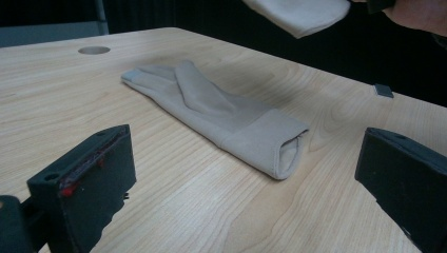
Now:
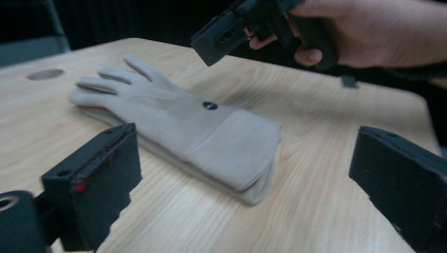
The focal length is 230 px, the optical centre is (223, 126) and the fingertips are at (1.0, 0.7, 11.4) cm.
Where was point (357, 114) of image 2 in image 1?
[390, 120]
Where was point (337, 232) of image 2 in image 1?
[361, 220]
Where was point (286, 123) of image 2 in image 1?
[316, 119]
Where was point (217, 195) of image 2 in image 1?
[249, 169]
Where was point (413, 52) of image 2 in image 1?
out of view
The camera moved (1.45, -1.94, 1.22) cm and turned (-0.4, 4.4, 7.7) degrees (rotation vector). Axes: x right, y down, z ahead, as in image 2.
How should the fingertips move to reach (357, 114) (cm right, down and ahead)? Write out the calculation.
Same point in image 1: (390, 120)
Lens distortion: small
Corrected for the turn = (390, 120) rotated by (0.4, -4.4, -7.7) degrees = (362, 99)
Disparity in y = 99 − 114 = -15 px
Pixels from centre = 99 − 126 = -27 px
Depth = (focal length × move down − pixels from centre × move ahead) / disparity = (230 × (-1.94) − (-27) × 1.22) / (-15) = (-446.2 − (-32.94)) / (-15) = -413.26 / (-15) = 27.6 cm
Right of the camera ≈ 16.3 cm
Down from the camera ≈ -1.5 cm
Offset = (right, down, depth) − fingertips = (16.3, -1.5, 27.6) − (1.0, 0.7, 11.4) = (15.3, -2.2, 16.2) cm
Would the fingertips close on that exact spot? no
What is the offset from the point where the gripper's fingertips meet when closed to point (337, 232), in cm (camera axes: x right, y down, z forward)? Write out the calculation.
Same point in image 1: (361, 220)
Lens distortion: small
Corrected for the turn = (361, 220) rotated by (0.4, -4.4, -7.7) degrees = (348, 197)
Disparity in y = 197 − 232 = -35 px
Pixels from centre = 197 − 126 = 71 px
Depth = (focal length × move down − pixels from centre × move ahead) / disparity = (230 × (-1.94) − 71 × 1.22) / (-35) = (-446.2 − 86.62) / (-35) = -532.82 / (-35) = 15.2 cm
Right of the camera = (x − centre x) × depth / focal length = (337 − 223) × 15.2 / 230 = 7.5 cm
Down from the camera = (y − centre y) × depth / focal length = (232 − 126) × 15.2 / 230 = 7.0 cm
Offset = (right, down, depth) − fingertips = (7.5, 7.0, 15.2) − (1.0, 0.7, 11.4) = (6.5, 6.3, 3.8) cm
Would the fingertips close on that exact spot? no
